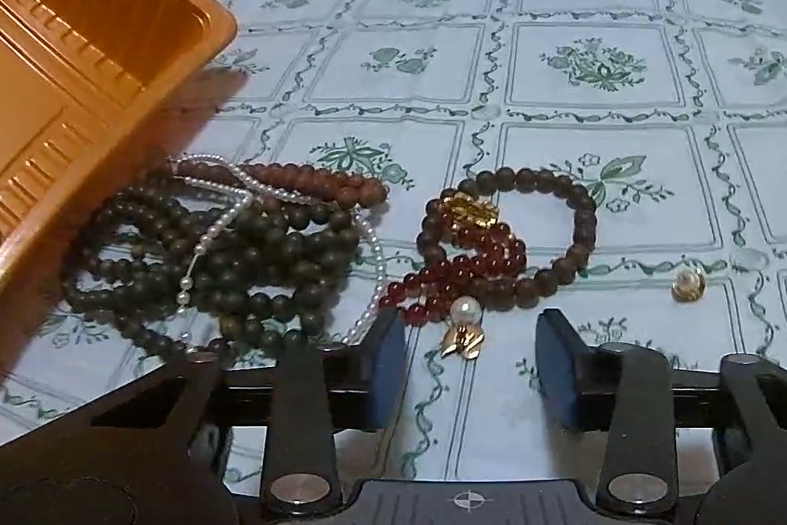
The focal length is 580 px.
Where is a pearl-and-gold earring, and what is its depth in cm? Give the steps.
Position in the image: (464, 326)
Endpoints: (458, 355), (473, 297)
Size in the image = √((473 − 458)² + (355 − 297)²) = 60 px
Real size ≈ 1.8 cm
Depth = focal length × real size / size in the image = 580 × 1.8 / 60 = 17.4 cm
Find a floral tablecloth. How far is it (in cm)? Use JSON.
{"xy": [701, 83], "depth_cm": 25.5}
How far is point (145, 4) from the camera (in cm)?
26.5
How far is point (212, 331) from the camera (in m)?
0.175
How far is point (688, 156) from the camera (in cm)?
21.9
